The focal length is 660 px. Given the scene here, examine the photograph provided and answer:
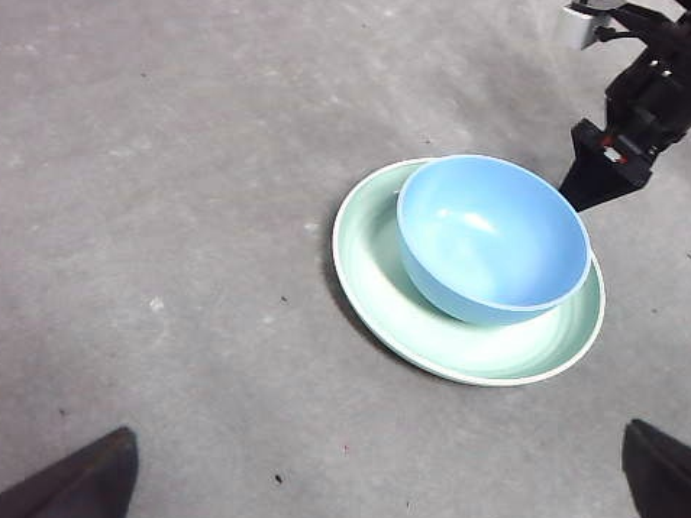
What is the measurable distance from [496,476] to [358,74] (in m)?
0.381

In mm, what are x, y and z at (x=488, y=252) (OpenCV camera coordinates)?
(109, -5, 493)

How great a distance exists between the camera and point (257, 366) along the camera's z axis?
40.7cm

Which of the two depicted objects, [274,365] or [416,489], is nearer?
[416,489]

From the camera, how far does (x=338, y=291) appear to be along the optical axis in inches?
17.87

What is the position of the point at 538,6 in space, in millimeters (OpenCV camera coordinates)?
(219, -287, 749)

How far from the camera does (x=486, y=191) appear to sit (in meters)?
0.489

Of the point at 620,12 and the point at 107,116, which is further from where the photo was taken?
the point at 107,116

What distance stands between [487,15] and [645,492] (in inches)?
27.09

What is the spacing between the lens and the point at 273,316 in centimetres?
43.2

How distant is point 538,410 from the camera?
1.390ft

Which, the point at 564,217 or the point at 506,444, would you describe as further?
the point at 564,217

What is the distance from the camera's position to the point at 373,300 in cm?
44.5

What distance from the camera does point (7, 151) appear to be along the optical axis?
1.569ft

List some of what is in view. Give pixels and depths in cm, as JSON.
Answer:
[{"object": "plate", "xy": [380, 277], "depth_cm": 46.2}, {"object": "bowl", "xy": [491, 236], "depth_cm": 49.7}]

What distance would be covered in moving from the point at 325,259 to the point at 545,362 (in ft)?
0.555

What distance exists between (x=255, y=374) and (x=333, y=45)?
0.356m

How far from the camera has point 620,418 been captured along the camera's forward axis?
1.416 feet
